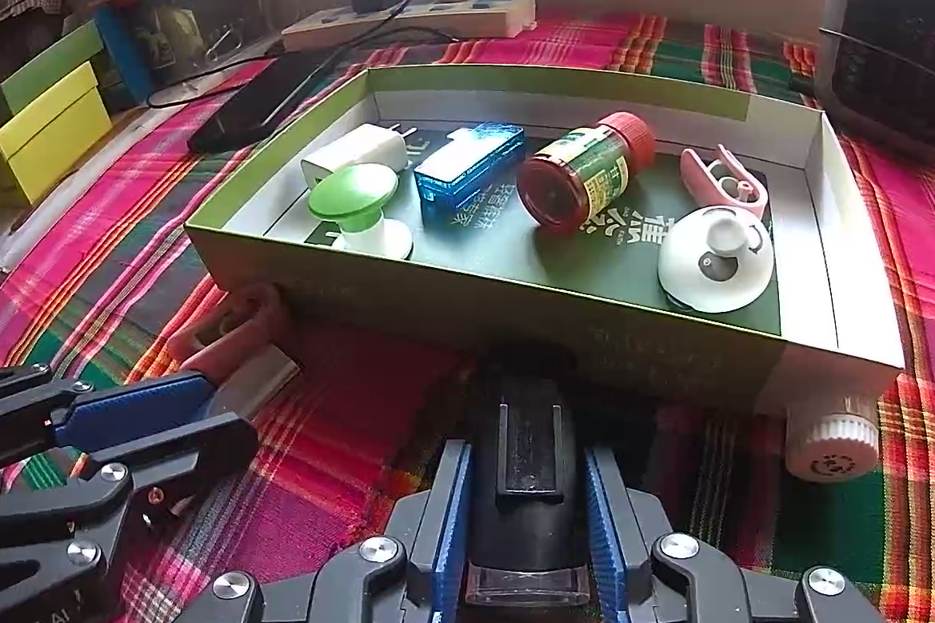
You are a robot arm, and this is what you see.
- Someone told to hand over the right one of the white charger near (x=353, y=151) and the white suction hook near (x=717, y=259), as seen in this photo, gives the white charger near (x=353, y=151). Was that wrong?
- Yes.
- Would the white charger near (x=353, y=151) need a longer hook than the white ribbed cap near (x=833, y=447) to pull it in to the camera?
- Yes.
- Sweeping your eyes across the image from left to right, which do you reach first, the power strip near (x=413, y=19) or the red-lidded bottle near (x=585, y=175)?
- The power strip.
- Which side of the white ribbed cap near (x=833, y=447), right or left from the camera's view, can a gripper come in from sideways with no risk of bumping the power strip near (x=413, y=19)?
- Right.
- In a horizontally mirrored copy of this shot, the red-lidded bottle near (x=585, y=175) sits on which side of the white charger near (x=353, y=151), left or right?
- Left.
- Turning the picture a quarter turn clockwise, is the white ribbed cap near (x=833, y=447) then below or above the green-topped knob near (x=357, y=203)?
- Below.
